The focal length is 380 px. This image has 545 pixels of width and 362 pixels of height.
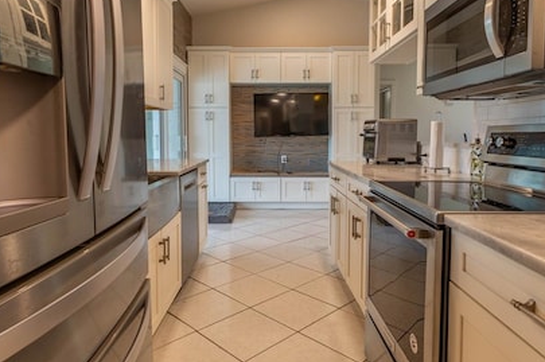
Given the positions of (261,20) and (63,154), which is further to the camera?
(261,20)

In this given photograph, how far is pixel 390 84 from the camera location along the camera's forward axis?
6671 mm

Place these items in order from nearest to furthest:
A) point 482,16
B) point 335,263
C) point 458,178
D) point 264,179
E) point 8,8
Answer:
point 8,8 → point 482,16 → point 458,178 → point 335,263 → point 264,179

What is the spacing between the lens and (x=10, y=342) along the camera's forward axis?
59 cm

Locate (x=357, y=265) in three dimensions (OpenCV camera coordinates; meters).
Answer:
(0.48, 0.48, 2.24)

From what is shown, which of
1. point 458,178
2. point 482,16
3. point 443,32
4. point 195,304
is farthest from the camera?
point 195,304

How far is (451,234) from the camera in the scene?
3.83ft

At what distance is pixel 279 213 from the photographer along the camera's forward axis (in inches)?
211

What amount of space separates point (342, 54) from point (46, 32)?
16.3 ft

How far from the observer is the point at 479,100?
6.70 ft

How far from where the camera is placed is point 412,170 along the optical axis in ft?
7.98

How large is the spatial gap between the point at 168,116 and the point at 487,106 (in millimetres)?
3699

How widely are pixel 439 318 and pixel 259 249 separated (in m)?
2.64

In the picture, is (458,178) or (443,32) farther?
(458,178)

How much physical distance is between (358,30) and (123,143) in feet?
17.1

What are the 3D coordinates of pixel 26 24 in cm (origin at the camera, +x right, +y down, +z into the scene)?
(-42, -27, 64)

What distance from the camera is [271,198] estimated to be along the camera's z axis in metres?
5.44

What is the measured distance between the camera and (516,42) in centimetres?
121

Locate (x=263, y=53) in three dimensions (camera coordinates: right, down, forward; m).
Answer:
(-0.13, -1.80, 5.28)

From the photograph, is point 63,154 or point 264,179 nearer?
point 63,154

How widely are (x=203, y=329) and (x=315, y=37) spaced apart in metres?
4.51

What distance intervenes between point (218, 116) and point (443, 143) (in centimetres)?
343

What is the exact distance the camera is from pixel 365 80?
5252 millimetres
